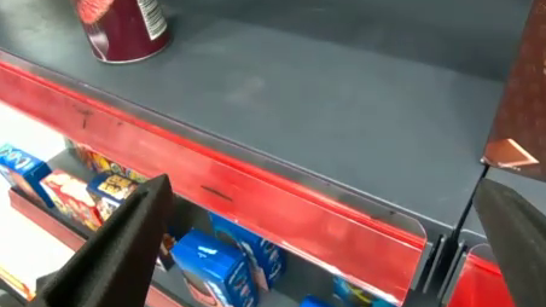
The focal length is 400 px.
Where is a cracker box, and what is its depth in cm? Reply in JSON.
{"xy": [211, 262], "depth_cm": 52.2}
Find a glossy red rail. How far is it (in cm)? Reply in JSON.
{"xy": [354, 244], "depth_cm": 21.2}
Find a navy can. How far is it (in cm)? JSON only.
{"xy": [118, 9], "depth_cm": 29.3}
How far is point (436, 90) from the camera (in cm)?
26.4
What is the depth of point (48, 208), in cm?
78.4
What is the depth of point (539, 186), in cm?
19.5
